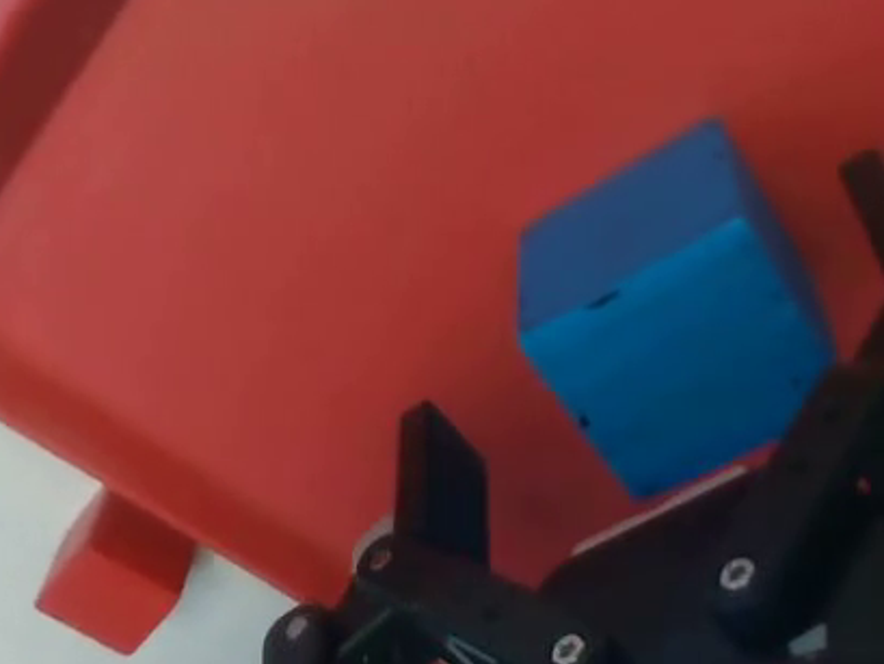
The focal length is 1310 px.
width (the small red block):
3.4 cm
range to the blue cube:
23.5 cm
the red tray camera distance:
28.9 cm
